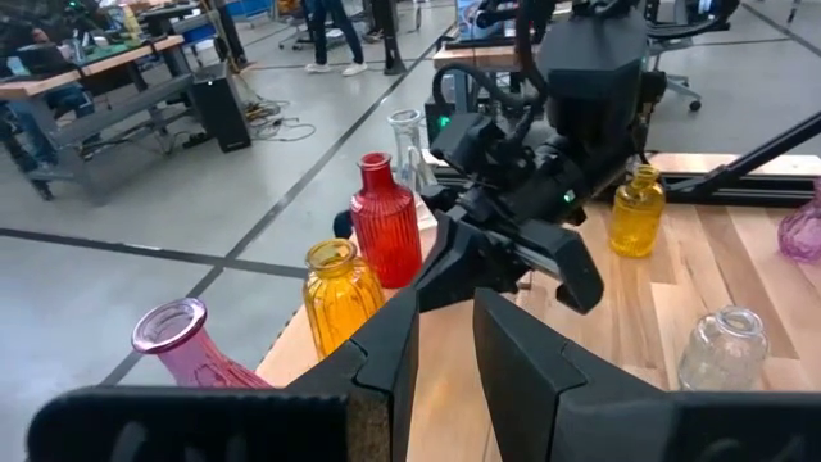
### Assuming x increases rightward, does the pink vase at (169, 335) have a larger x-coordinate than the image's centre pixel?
No

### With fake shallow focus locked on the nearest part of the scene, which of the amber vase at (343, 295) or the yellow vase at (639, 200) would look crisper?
The amber vase

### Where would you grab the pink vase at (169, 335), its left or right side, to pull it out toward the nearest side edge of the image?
Left

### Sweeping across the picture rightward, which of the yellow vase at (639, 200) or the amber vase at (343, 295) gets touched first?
The amber vase

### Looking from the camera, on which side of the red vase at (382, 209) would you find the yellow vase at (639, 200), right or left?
Right

